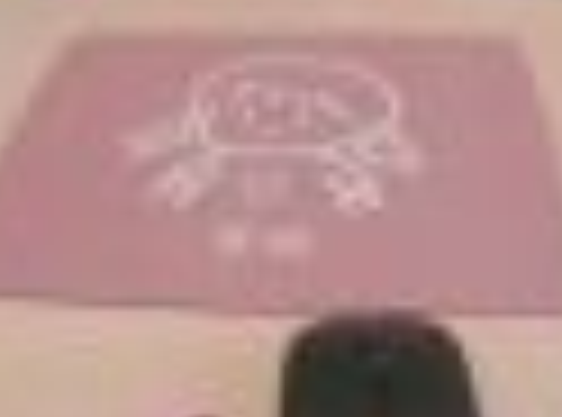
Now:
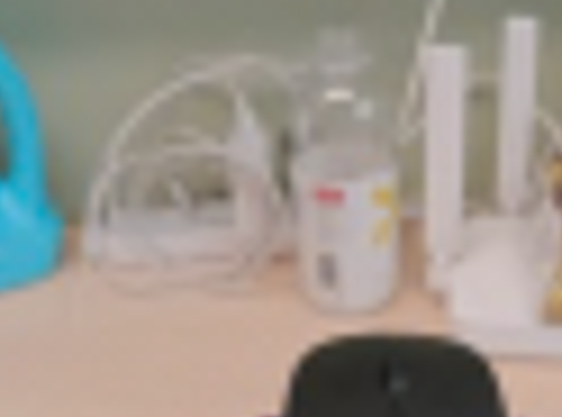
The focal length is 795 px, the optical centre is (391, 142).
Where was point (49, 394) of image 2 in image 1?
[37, 17]
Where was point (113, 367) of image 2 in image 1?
out of view
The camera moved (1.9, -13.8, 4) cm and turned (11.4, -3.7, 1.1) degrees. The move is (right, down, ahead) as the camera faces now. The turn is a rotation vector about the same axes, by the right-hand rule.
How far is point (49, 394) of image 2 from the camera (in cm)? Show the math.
Match in image 1: (37, 17)
Lens distortion: too large to triangulate
Depth ≈ 44.8 cm
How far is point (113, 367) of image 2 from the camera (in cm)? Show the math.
Match in image 1: out of view, so can't triangulate
Depth ≈ 47.5 cm
